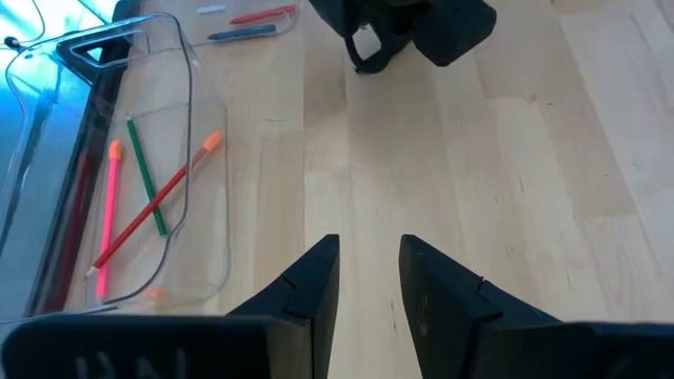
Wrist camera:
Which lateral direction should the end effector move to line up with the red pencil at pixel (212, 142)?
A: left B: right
A
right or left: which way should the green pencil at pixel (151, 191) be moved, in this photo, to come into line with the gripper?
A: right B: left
A
